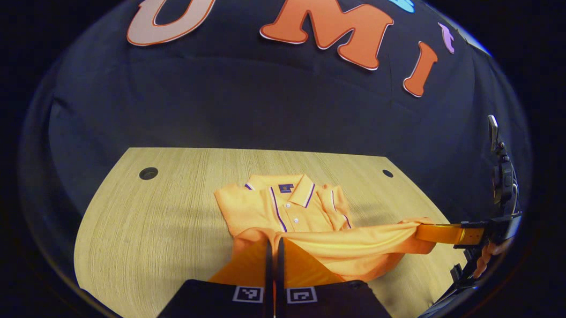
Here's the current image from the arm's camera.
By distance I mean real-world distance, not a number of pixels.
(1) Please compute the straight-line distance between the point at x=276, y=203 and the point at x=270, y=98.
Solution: Somewhere around 12.5 in.
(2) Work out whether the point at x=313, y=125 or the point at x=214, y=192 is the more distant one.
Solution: I'd go with the point at x=313, y=125.
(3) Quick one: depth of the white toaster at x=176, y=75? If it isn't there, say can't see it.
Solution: can't see it
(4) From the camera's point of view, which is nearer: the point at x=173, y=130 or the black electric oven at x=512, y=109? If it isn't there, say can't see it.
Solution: can't see it
